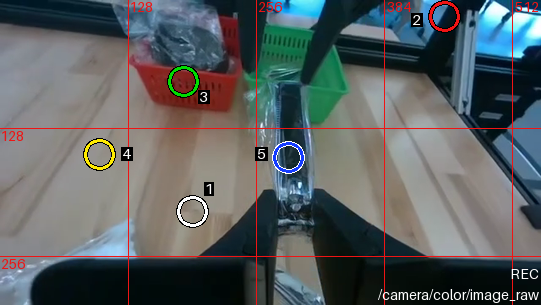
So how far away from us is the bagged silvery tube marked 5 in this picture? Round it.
about 0.11 m
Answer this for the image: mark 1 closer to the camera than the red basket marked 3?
yes
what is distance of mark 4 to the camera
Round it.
about 0.26 m
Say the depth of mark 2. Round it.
about 0.42 m
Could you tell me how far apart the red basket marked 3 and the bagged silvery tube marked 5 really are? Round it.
about 0.22 m
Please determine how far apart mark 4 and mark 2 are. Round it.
about 0.50 m
